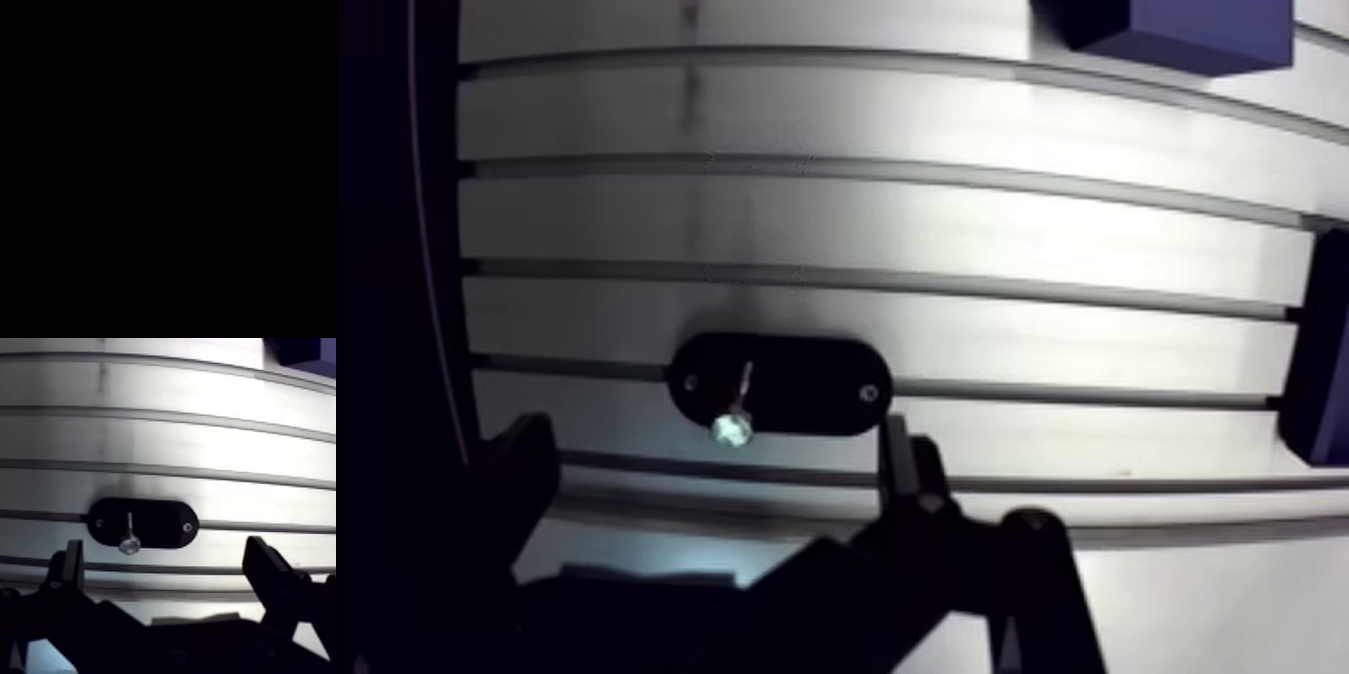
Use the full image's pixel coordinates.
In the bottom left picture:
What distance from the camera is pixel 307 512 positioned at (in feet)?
1.146

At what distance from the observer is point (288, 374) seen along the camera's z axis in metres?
0.305

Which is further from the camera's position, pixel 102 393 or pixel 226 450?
pixel 226 450

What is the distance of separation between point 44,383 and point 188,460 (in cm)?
14.8

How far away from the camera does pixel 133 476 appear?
1.022ft

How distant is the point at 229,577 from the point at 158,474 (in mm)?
136

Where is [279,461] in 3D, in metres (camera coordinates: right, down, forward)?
(0.113, -0.043, 0.328)

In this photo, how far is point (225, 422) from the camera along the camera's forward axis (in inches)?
12.46

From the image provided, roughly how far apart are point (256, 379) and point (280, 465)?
3.41 inches

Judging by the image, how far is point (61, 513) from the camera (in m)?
0.316

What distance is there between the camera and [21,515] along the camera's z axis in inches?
12.20

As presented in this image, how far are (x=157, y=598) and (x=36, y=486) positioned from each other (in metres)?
0.163

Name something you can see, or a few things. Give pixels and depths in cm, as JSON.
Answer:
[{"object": "table", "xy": [175, 445], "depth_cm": 30.9}]

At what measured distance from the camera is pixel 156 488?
1.043ft

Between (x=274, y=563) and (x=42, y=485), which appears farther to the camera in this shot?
(x=42, y=485)

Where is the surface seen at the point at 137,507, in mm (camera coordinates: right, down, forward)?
(-28, 1, 310)

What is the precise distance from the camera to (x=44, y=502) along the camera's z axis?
0.305 metres

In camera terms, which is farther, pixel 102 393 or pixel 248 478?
pixel 248 478
